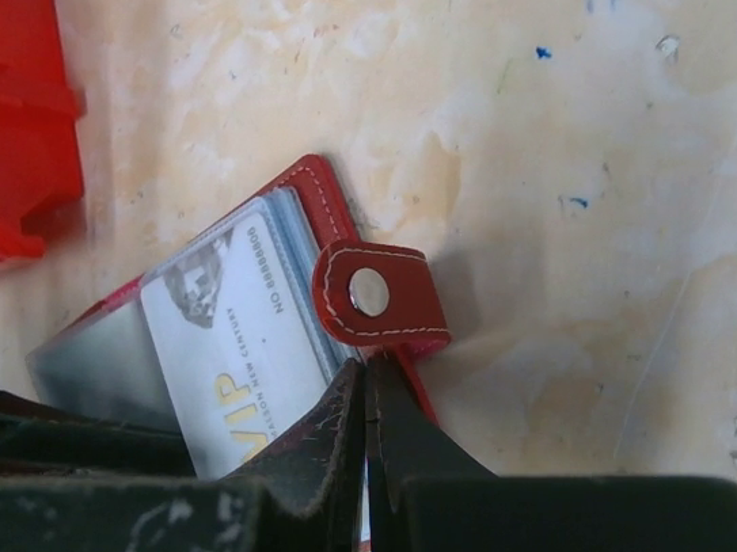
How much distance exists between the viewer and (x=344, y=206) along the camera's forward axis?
6.17 inches

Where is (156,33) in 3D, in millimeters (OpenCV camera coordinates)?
(-71, -81, 199)

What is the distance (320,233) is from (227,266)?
0.092ft

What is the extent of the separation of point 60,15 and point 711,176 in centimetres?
23.2

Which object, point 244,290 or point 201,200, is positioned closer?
point 244,290

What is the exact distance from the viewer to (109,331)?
0.639 feet

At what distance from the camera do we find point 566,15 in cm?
12.7

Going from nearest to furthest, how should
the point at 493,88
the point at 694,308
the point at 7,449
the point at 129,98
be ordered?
1. the point at 694,308
2. the point at 493,88
3. the point at 7,449
4. the point at 129,98

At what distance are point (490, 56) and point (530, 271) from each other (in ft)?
0.168

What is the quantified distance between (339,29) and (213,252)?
0.070m

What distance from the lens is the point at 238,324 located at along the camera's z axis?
0.161 meters

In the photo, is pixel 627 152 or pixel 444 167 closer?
pixel 627 152

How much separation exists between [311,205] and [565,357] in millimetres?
75

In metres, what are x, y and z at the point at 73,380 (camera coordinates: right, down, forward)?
(-0.104, 0.037, 0.208)

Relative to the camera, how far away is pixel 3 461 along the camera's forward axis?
0.169 metres

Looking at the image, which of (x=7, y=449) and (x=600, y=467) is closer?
(x=600, y=467)

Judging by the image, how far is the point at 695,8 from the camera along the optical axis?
4.48 inches

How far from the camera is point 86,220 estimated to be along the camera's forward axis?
22.2 centimetres

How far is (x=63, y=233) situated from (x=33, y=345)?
0.051 meters

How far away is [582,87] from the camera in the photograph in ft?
0.412

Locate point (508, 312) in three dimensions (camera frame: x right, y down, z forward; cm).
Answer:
(3.3, 0.9, 13.6)

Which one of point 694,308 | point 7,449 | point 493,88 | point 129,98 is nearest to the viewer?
point 694,308

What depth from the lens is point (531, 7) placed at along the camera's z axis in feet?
0.430
